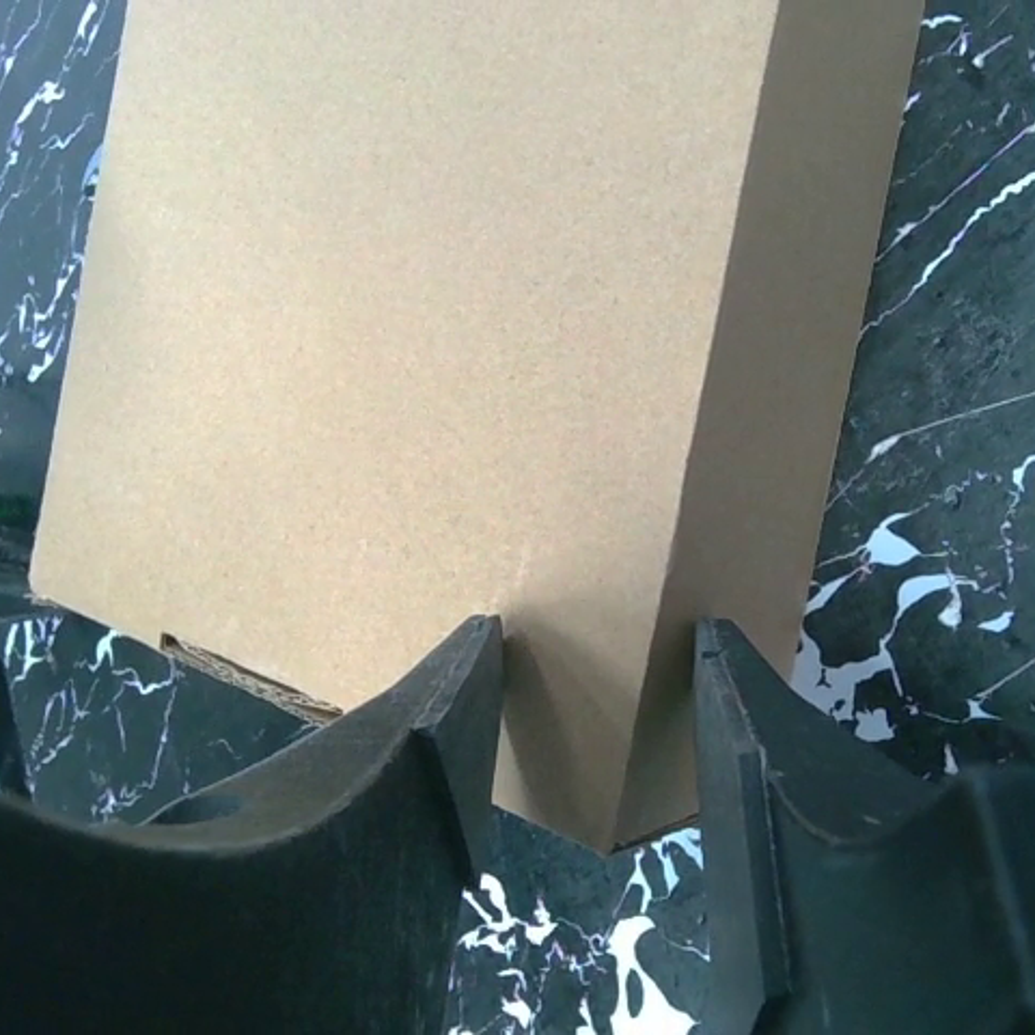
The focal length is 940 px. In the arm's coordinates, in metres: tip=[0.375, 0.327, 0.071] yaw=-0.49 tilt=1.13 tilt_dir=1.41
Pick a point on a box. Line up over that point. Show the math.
Box: pixel (488, 225)
Going straight down, the gripper lands at: (597, 637)
Error right in the picture ≈ -0.017 m
Error up in the picture ≈ 0.072 m
Picture right, in the arm's axes = (cos(yaw), sin(yaw)) = (cos(-0.49), sin(-0.49)) = (0.882, -0.471)
Picture up, in the arm's axes = (-sin(yaw), cos(yaw)) = (0.471, 0.882)
Move = error right × picture right + error up × picture up = -0.017 × (0.882, -0.471) + 0.072 × (0.471, 0.882) = (0.019, 0.072) m
New position = tip + move = (0.375, 0.327) + (0.019, 0.072) = (0.394, 0.399) m
Length of the move = √(0.019² + 0.072²) = 0.074 m
Already lined up (within 0.02 m)? 0.074 ≥ 0.02, so no
